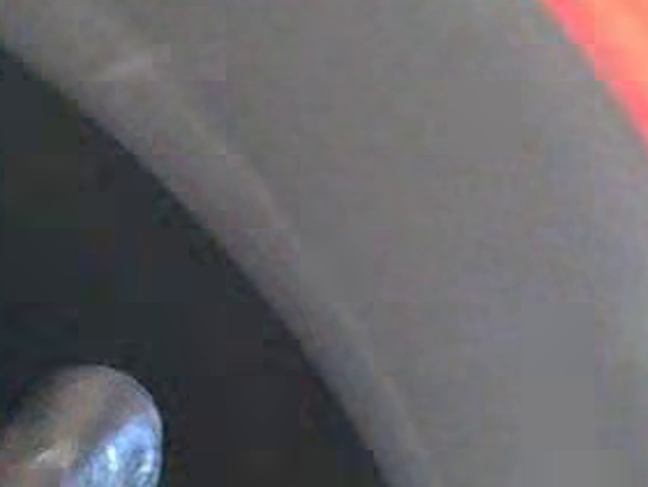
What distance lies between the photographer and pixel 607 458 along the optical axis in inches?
10.27

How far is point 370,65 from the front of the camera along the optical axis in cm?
29.8

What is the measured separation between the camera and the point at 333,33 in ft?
0.98

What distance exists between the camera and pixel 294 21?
0.30 metres

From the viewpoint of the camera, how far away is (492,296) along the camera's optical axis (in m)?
0.27

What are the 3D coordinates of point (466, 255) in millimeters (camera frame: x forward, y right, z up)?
(278, 42, -4)

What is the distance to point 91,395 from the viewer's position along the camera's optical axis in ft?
0.29

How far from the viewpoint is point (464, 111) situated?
11.67 inches

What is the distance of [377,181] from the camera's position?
28.2cm

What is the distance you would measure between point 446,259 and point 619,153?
0.227ft

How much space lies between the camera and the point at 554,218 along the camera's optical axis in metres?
0.29

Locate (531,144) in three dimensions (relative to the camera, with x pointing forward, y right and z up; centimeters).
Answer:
(29.6, 6.5, 3.0)

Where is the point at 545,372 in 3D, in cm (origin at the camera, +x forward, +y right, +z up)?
(26.8, 6.4, -3.8)
